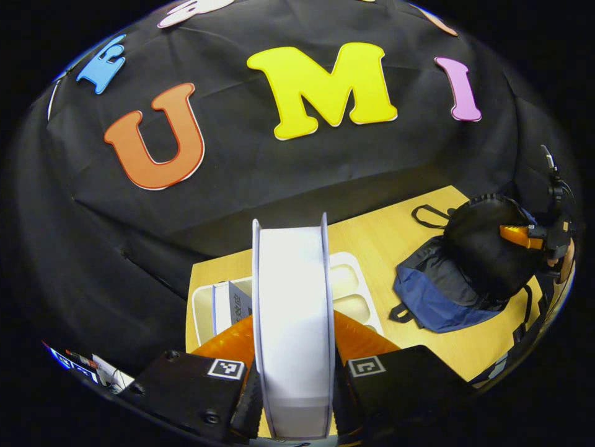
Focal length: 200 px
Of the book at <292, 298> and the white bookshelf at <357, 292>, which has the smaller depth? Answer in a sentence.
Of the book at <292, 298> and the white bookshelf at <357, 292>, the camera is closer to the book.
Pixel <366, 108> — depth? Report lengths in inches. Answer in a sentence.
Pixel <366, 108> is at a depth of 16.9 inches.
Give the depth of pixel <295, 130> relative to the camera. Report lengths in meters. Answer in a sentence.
In camera coordinates, pixel <295, 130> has a depth of 0.454 meters.
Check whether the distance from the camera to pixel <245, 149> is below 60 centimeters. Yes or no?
Yes
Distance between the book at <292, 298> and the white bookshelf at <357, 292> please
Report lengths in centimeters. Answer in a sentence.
The distance of the book at <292, 298> from the white bookshelf at <357, 292> is about 26.7 centimeters.
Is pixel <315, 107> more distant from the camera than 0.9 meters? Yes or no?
No
